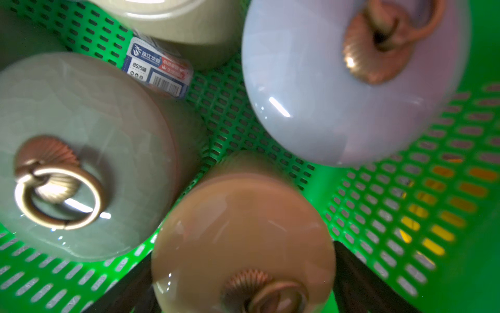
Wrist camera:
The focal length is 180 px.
Sideways, where's the tan tea canister compared to the fingertips?
=> 0.2 centimeters left.
Sideways, where's the green basket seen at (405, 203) compared to the fingertips?
A) 8.8 centimeters right B) 8.8 centimeters left
=> A)
What advance is still needed to bring the fingertips level with the green basket?
A) 1.4 centimeters B) 2.4 centimeters
=> A)
vertical offset of the green basket from the tool axis in the tool frame?
A) 2.1 centimeters down B) 2.1 centimeters up
=> B)
Find how much the tan tea canister is above or below the end effector axis, per the wrist camera.
A) 3.5 centimeters down B) 3.5 centimeters up
=> B)
